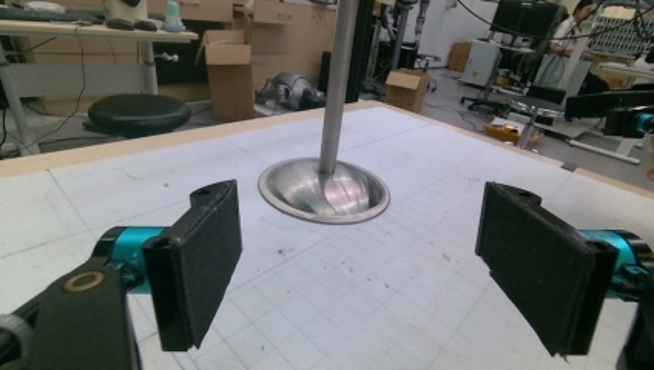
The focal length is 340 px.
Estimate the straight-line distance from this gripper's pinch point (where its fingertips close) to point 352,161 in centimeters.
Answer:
34.8

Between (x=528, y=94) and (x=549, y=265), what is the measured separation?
352.3 centimetres

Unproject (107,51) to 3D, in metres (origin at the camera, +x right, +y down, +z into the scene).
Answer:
(-1.252, -0.756, 1.888)

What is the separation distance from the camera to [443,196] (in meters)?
0.400

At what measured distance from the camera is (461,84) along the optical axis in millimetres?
4496

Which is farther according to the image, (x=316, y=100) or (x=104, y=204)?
(x=316, y=100)

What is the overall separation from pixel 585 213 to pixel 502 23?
3.567 m

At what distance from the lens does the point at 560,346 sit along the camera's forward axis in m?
0.068

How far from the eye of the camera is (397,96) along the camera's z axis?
3.012 meters

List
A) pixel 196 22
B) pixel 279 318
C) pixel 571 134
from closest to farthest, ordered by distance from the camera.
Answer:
pixel 279 318 < pixel 196 22 < pixel 571 134

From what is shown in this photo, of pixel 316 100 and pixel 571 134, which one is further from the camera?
pixel 571 134

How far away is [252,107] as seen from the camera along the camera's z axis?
7.731 feet

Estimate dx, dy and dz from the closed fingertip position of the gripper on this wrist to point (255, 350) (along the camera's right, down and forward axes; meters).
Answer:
(-0.052, 0.091, 0.084)

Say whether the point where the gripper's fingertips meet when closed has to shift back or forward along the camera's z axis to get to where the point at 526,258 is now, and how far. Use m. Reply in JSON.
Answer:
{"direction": "back", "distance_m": 0.035}

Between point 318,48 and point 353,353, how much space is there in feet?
11.170

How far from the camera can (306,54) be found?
321.3 centimetres

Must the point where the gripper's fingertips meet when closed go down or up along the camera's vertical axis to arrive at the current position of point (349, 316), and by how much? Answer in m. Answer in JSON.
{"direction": "down", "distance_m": 0.083}

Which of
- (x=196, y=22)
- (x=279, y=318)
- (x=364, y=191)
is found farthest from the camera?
(x=196, y=22)

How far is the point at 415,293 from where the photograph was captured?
254 mm

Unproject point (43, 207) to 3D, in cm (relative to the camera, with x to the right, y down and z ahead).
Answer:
(-24.9, 2.0, 29.2)

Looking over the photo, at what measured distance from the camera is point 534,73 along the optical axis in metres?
3.339

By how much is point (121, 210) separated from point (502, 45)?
3896 millimetres

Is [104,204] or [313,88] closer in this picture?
[104,204]

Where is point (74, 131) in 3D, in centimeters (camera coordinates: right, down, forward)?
(-140.4, -29.3, 184.6)

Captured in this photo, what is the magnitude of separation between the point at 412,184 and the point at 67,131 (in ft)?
6.948

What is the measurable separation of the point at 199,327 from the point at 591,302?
0.078m

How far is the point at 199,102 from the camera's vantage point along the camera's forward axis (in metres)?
2.677
